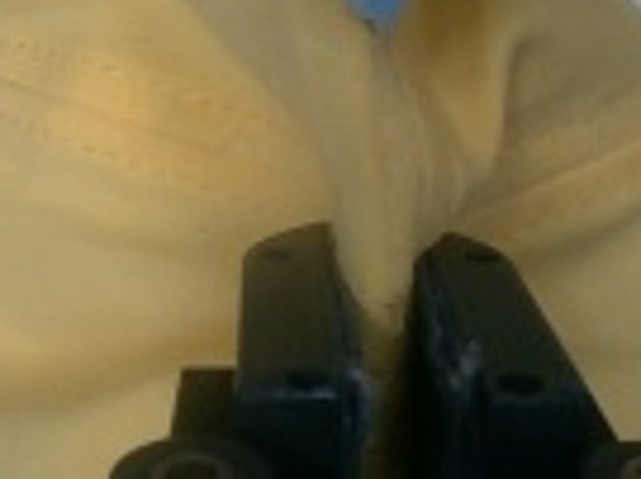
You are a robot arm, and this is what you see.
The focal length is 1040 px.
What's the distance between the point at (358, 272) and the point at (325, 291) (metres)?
0.009 metres
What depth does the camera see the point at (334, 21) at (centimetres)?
10.5 centimetres
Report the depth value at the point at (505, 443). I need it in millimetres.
77 millimetres
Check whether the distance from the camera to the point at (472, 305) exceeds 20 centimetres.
No
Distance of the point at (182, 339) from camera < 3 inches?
No
